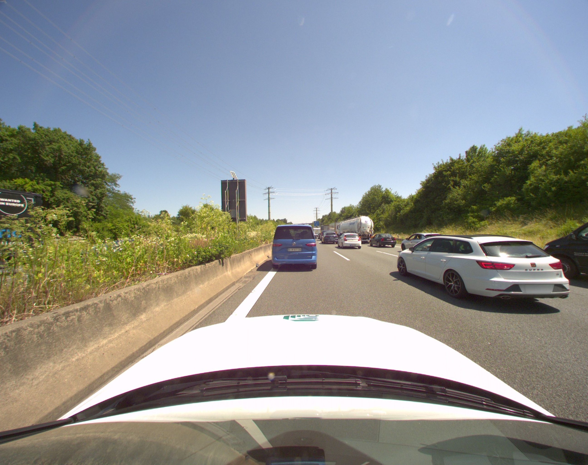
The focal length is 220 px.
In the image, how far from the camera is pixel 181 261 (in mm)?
4739

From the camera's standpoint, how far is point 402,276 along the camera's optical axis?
24.5 feet

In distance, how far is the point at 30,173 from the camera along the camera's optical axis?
32.4m

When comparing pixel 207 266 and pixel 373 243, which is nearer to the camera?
pixel 207 266

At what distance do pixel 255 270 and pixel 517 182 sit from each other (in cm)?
3164

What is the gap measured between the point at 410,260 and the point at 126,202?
74.2m

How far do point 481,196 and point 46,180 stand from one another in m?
62.6

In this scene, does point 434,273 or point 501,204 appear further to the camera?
point 501,204

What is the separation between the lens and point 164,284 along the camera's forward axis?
3750 mm

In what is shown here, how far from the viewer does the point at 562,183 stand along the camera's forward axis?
59.9 ft

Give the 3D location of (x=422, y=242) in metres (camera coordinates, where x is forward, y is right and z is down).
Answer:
(6.71, 3.78, 0.35)

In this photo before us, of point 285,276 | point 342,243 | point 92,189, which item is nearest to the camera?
point 285,276

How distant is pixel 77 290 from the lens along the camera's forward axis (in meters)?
2.71

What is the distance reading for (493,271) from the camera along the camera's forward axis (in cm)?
422

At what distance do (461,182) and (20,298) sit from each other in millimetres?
40441

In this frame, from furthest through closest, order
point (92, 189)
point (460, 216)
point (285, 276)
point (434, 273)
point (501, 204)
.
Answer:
point (92, 189) > point (460, 216) > point (501, 204) > point (285, 276) > point (434, 273)

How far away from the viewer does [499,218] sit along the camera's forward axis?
2257cm

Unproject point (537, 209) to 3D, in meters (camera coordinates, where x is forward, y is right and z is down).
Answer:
(20.23, 22.02, -2.00)

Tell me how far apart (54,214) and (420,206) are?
137 feet

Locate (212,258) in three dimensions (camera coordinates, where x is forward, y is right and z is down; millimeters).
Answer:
(5924, -2299, 733)

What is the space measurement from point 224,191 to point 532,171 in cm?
2988

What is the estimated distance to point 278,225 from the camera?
917 centimetres

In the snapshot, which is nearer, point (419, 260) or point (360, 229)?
point (419, 260)
